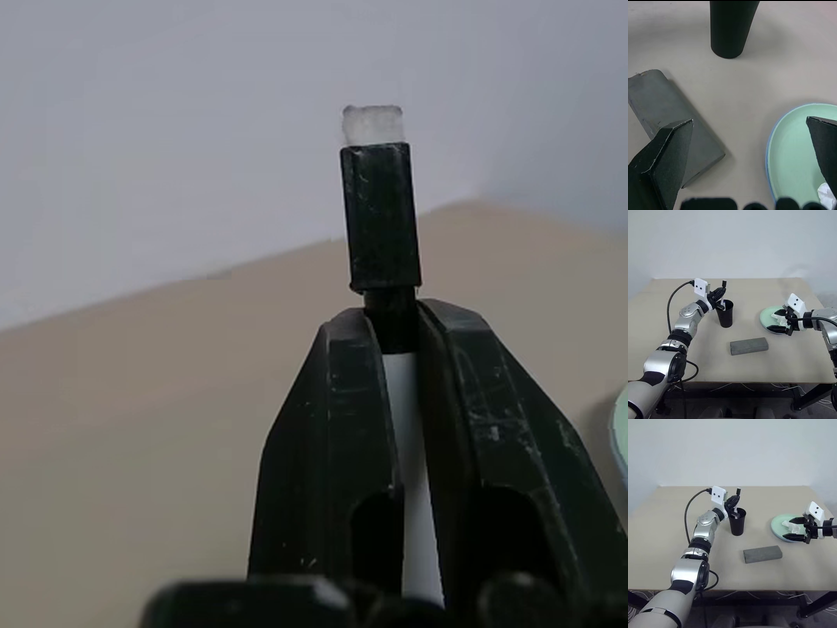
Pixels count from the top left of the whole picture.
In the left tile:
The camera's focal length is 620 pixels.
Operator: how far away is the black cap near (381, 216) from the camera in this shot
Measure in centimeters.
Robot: 10 cm.
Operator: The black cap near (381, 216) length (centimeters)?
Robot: 2 cm.
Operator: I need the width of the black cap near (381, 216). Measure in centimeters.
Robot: 1 cm.
